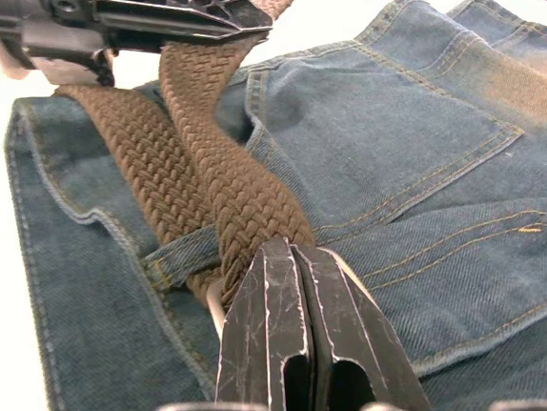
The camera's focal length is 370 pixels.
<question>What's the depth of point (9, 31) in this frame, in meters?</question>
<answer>The depth is 0.147 meters.</answer>
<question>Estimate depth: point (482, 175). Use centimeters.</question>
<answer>The camera is 19.1 centimeters from point (482, 175).</answer>
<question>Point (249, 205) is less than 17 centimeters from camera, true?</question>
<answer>Yes.</answer>
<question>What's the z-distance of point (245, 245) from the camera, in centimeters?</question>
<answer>Somewhere near 10.7 centimeters.</answer>
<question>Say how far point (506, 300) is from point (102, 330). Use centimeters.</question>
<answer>I'd say 14.1 centimeters.</answer>
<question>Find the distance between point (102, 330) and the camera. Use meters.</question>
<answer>Somewhere near 0.122 meters.</answer>
